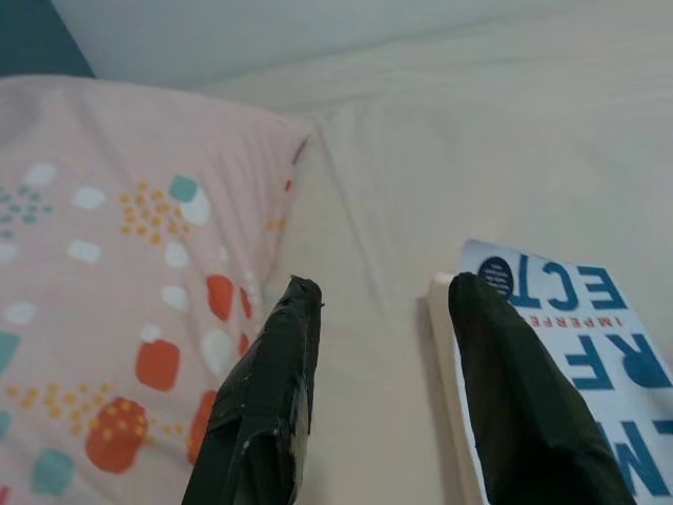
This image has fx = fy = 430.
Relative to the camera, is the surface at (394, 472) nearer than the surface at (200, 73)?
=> yes
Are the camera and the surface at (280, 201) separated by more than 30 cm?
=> yes
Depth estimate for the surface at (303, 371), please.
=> Approximately 7.6 cm.
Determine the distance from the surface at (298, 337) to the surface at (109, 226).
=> The distance is about 25.6 cm.
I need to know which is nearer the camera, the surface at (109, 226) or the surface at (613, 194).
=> The surface at (109, 226) is the nearer one.
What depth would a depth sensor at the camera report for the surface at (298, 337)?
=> About 7.9 cm.
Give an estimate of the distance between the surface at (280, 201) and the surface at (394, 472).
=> Best guess: 29.6 cm.
